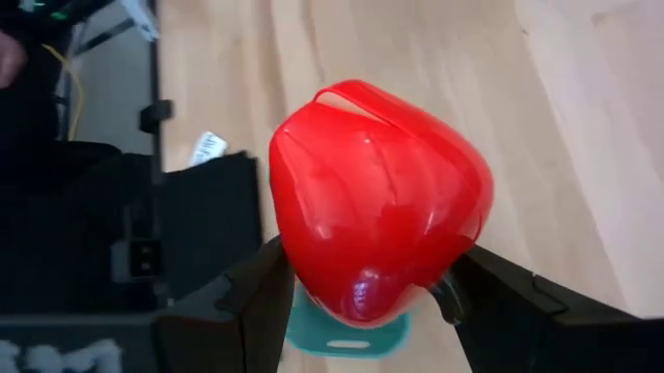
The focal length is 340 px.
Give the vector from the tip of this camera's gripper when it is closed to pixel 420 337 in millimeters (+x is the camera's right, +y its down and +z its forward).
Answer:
(62, 106, 167)

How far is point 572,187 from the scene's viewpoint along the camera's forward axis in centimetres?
25.2

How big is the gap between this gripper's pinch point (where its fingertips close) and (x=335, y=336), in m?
0.171

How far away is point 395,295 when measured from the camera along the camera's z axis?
3.15 inches

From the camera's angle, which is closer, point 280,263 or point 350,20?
point 280,263

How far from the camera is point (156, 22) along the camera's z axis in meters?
0.469

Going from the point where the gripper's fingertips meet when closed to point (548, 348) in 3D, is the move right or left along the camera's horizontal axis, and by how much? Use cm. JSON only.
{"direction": "right", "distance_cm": 2.6}

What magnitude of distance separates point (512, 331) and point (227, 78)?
40.7 cm

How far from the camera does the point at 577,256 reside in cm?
24.4

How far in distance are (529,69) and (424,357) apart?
0.832ft

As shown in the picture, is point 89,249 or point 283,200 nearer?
point 283,200

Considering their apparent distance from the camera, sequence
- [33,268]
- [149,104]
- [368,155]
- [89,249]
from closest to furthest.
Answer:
[368,155] → [149,104] → [33,268] → [89,249]

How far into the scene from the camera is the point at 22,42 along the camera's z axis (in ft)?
1.829

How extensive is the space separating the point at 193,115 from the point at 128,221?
0.477 ft

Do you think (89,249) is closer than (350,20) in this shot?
No

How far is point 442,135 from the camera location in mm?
82

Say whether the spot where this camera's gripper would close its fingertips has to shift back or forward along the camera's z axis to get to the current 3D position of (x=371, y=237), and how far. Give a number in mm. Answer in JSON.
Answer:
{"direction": "back", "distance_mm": 35}

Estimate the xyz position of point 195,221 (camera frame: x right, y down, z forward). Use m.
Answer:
(-0.152, 0.037, 0.368)

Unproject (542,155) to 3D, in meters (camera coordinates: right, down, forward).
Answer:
(0.165, -0.025, 0.263)

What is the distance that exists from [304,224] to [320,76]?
0.994 ft

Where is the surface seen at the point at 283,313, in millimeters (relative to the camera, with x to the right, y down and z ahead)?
(-13, 32, 86)

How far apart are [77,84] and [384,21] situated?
227.8 centimetres

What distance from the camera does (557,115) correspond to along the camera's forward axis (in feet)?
0.866

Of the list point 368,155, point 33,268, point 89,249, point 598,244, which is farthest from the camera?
point 89,249

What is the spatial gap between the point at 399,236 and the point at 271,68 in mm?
349

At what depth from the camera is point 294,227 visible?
0.080 metres

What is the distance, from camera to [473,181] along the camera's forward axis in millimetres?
78
